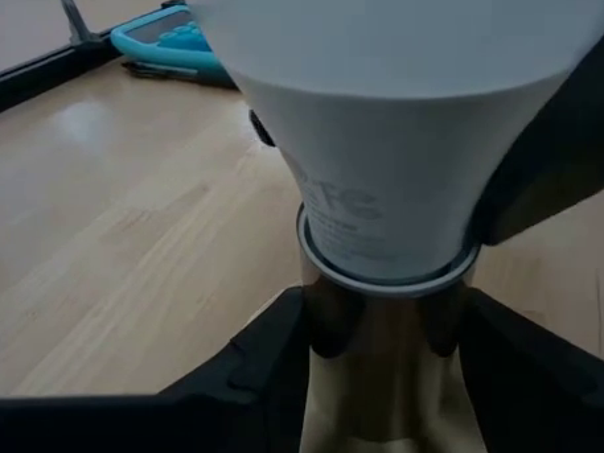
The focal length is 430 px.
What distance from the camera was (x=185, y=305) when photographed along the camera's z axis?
18.1cm

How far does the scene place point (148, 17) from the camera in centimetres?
42.9

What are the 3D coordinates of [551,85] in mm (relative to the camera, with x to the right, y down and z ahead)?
(32, -18, 51)

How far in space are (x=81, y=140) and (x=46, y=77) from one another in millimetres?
122

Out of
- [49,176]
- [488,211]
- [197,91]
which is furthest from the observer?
[197,91]

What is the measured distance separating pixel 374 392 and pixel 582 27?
3.44 inches

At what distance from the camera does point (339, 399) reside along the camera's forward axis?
0.113m

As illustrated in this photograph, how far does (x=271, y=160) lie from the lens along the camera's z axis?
0.263m

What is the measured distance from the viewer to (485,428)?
83 mm

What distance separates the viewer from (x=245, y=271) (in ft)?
0.632

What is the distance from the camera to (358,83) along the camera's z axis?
5.1 cm

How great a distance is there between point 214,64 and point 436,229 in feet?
1.065

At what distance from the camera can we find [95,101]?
0.354 m

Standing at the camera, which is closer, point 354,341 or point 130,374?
point 354,341

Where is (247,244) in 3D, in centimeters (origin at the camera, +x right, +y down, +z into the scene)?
(-2.5, 0.9, 20.6)

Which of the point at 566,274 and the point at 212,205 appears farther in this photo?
the point at 212,205

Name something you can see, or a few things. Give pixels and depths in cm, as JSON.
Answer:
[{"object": "brass socket", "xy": [377, 350], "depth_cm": 9.1}]

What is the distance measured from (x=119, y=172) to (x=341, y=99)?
242mm
